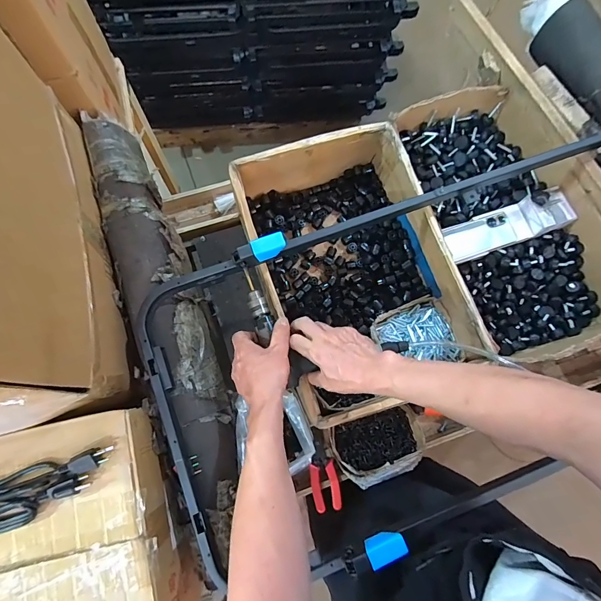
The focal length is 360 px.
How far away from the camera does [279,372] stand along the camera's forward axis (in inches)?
20.63

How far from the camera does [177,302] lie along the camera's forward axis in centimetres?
61.5

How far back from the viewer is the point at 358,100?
60.01 inches

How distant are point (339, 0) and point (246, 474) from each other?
4.485ft

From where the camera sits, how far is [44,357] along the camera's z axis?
401 millimetres

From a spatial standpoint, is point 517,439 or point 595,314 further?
point 595,314

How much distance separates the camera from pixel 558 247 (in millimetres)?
815

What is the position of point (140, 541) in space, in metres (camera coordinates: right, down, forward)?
(-0.212, 0.319, 0.462)

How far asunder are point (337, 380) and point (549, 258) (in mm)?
611

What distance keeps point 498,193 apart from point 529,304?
0.270 meters

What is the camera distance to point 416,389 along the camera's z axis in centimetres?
47.1

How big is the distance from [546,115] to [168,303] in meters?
0.858

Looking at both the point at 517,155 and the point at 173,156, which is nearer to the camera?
the point at 517,155

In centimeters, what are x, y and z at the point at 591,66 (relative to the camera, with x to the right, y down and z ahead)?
(63.0, -50.6, 82.2)

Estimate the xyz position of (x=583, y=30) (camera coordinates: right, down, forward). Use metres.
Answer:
(0.622, -0.590, 0.835)

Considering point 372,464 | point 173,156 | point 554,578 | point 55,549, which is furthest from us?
point 173,156

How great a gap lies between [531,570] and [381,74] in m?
1.537

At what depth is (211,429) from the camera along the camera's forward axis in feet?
1.908

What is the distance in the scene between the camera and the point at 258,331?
1.909ft

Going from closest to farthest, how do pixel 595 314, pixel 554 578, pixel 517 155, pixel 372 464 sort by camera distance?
pixel 554 578 → pixel 372 464 → pixel 595 314 → pixel 517 155

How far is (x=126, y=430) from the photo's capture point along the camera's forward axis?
49.7 cm

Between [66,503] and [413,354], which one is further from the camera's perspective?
[413,354]

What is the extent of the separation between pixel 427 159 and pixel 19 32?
78.3 cm
